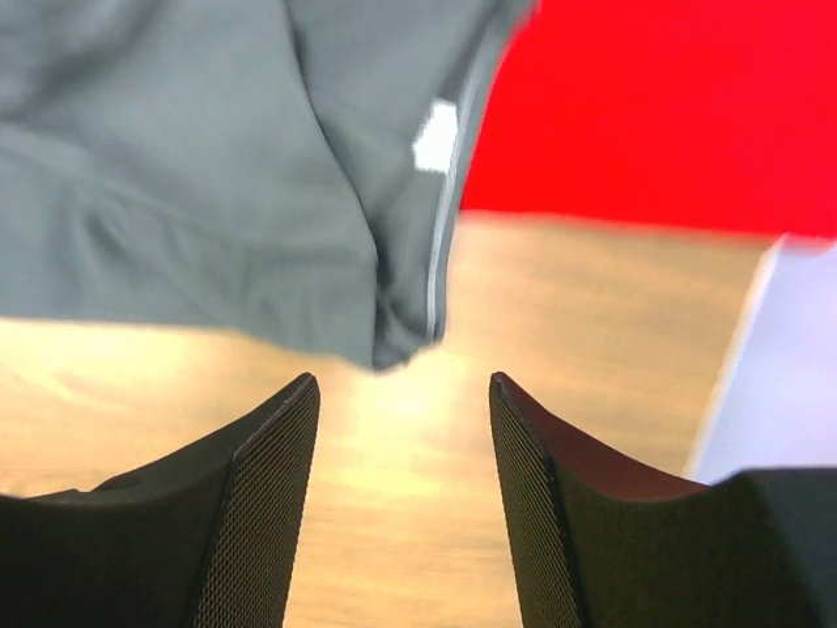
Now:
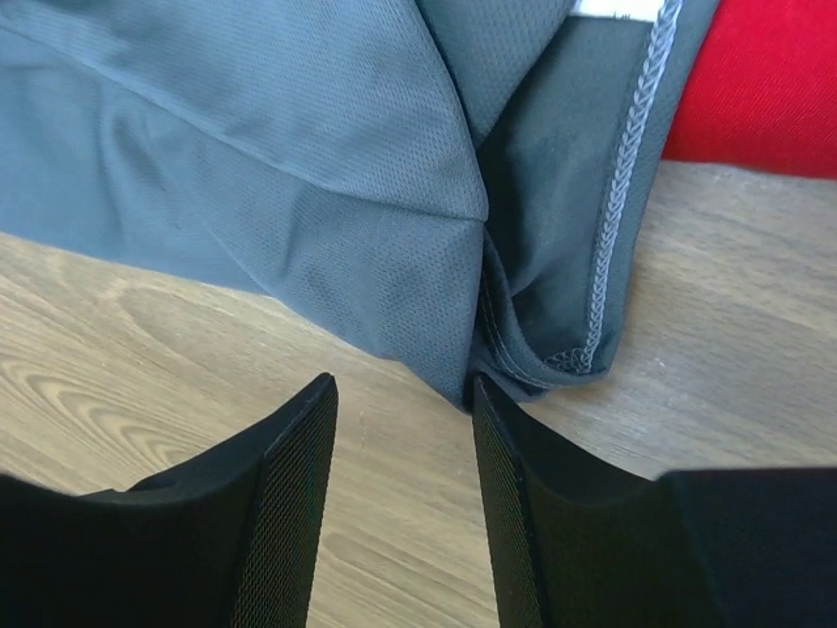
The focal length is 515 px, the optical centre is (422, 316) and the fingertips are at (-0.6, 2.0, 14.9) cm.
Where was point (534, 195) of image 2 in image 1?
[394, 247]
